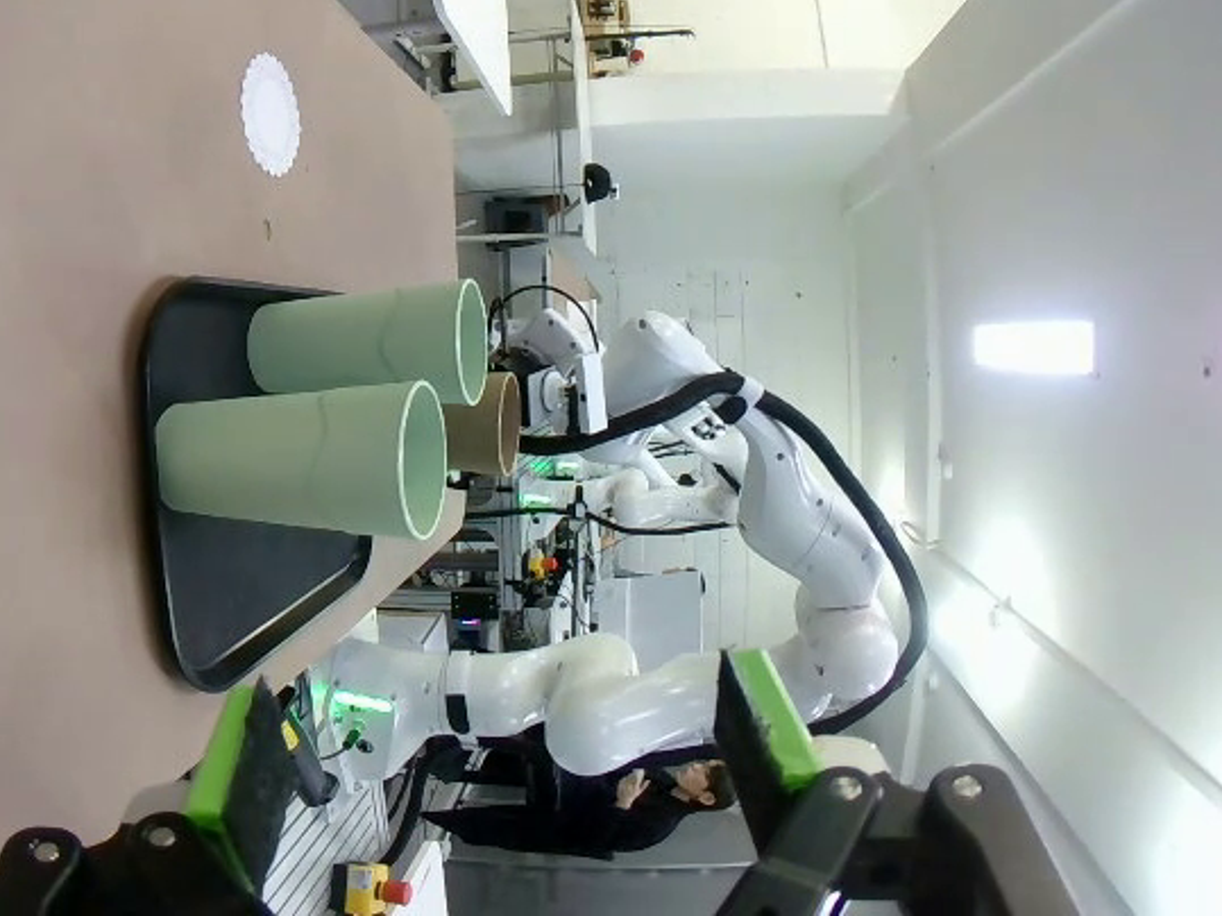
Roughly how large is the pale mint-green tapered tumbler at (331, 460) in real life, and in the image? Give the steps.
Physical size ≈ 16.9 cm
Endpoints: (157, 460), (445, 460)
Size in pixels = 445 − 157 = 288 px
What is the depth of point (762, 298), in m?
5.04
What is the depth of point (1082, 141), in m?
2.41
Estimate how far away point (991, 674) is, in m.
3.06
